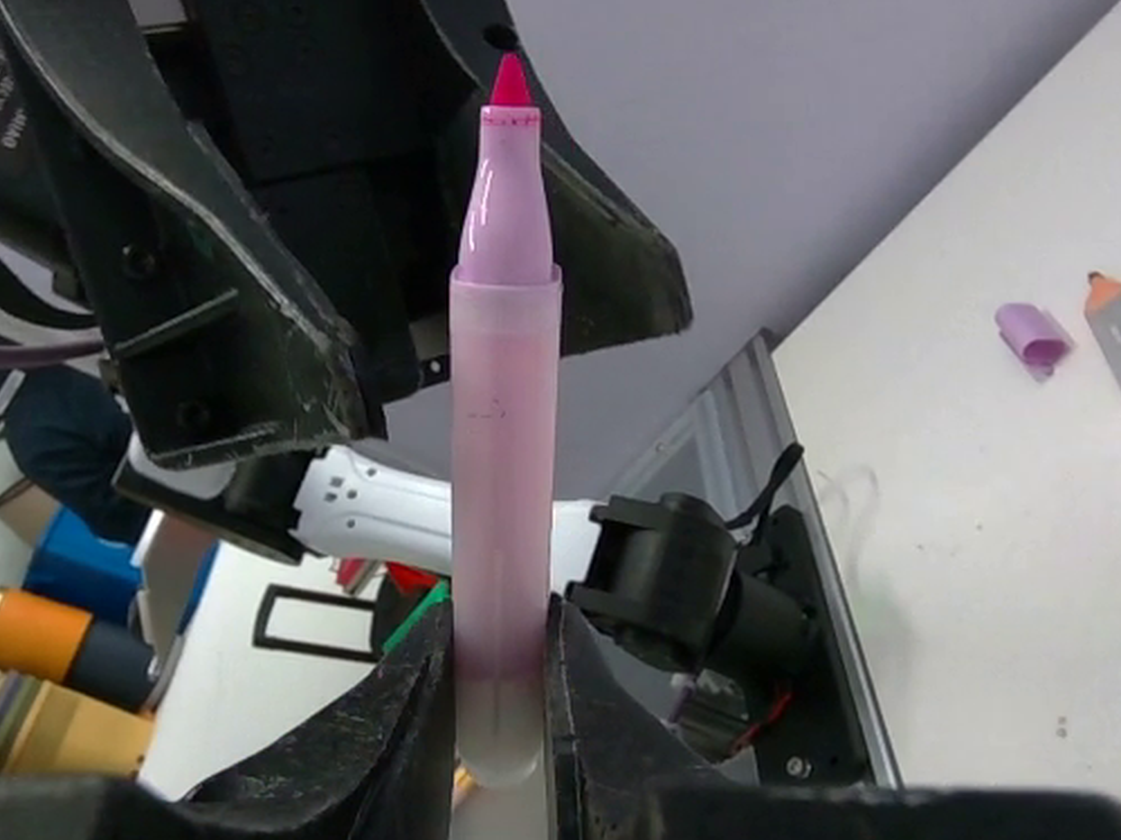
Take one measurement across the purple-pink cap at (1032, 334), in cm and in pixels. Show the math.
Actual span ~ 4.2 cm
Edge pixels: (1007, 304), (1057, 364)
Apparent span = sqrt((1057 - 1007)**2 + (364 - 304)**2) = 78 px
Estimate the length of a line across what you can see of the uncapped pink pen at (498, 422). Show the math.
Actual span ~ 1.4 cm
Edge pixels: (452, 422), (556, 422)
Apparent span = 556 - 452 = 104 px
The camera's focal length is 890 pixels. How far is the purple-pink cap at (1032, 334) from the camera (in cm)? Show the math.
Depth = focal length * actual span / apparent span = 890 * 4.2 / 78 = 47.9 cm
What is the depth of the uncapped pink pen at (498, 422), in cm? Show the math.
Depth = focal length * actual span / apparent span = 890 * 1.4 / 104 = 12.0 cm
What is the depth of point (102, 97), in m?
0.143
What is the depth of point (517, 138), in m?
0.106
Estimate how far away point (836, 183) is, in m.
0.638
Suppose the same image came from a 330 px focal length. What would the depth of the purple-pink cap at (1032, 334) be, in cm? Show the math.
Depth = focal length * actual span / apparent span = 330 * 4.2 / 78 = 17.8 cm
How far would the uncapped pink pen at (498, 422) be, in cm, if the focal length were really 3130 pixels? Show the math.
Depth = focal length * actual span / apparent span = 3130 * 1.4 / 104 = 42.1 cm
